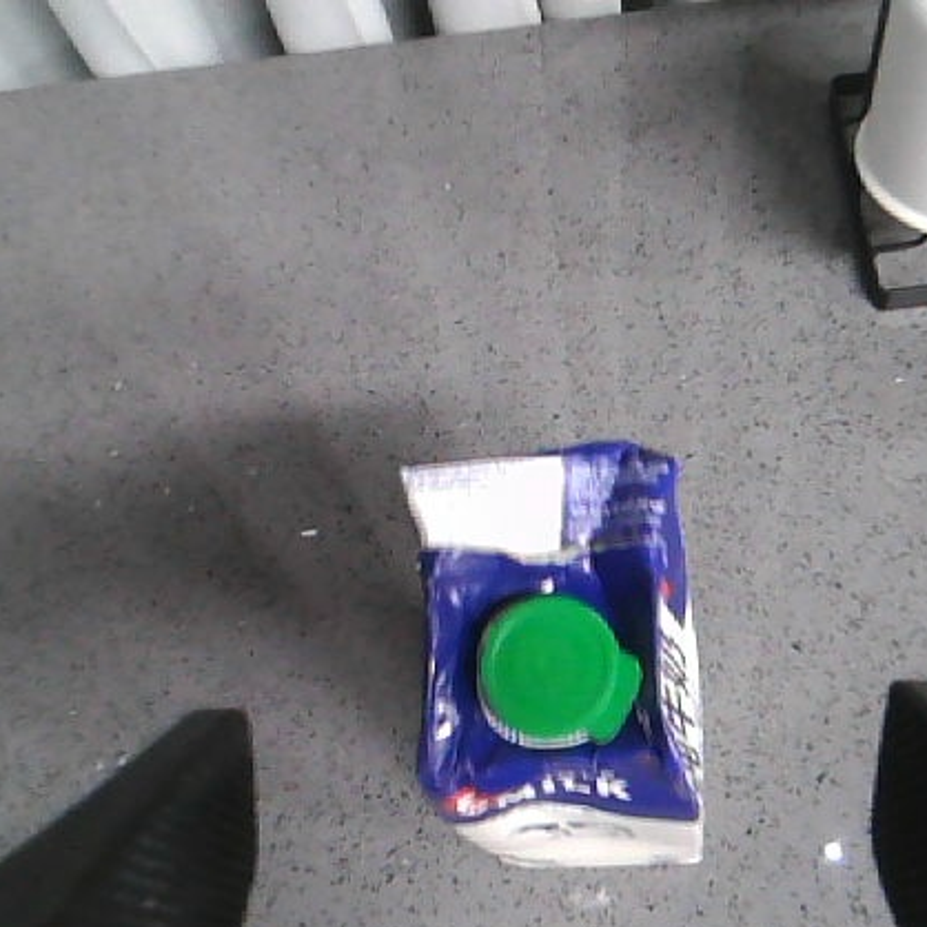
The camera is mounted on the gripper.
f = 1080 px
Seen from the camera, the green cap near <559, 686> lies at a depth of 23 cm.
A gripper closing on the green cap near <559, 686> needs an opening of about 3 cm.
